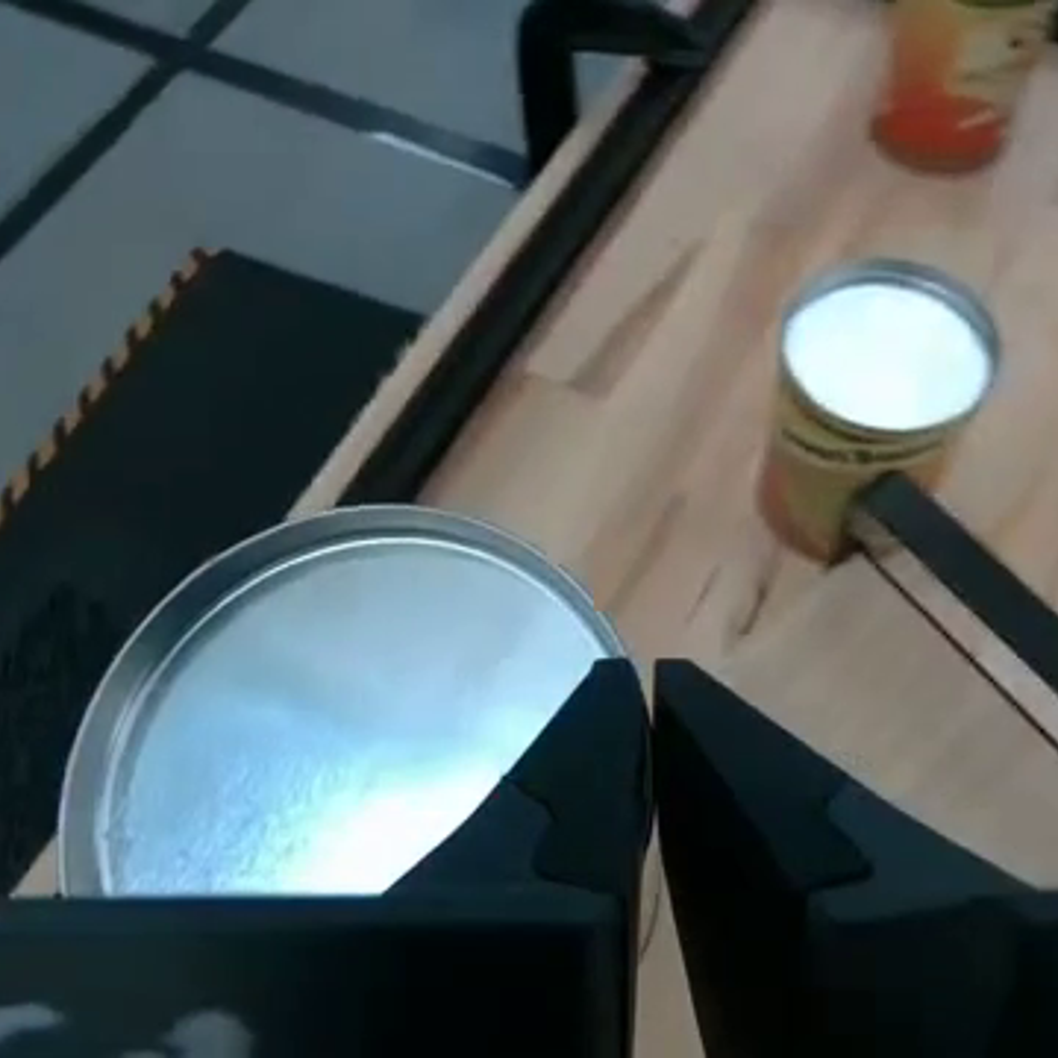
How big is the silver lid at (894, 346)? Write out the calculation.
Real size ≈ 6.5 cm
Endpoints: (783, 346), (994, 346)
Size in the image = 994 - 783 = 211 px
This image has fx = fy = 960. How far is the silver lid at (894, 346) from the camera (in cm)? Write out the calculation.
Depth = focal length * real size / size in the image = 960 * 6.5 / 211 = 29.6 cm
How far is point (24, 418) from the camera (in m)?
1.507
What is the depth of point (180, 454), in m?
1.430
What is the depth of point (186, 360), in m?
1.509
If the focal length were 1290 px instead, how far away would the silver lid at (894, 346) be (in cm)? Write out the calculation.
Depth = focal length * real size / size in the image = 1290 * 6.5 / 211 = 39.7 cm
